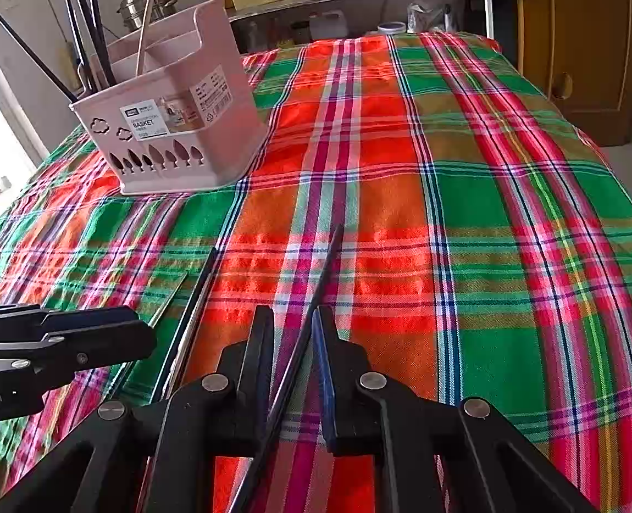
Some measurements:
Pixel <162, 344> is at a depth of 178 millimeters.
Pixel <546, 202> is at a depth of 179 millimeters.
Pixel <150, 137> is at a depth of 239 millimeters.
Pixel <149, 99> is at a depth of 208 millimeters.
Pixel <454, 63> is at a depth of 347 millimeters.
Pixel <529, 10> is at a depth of 774 millimeters.
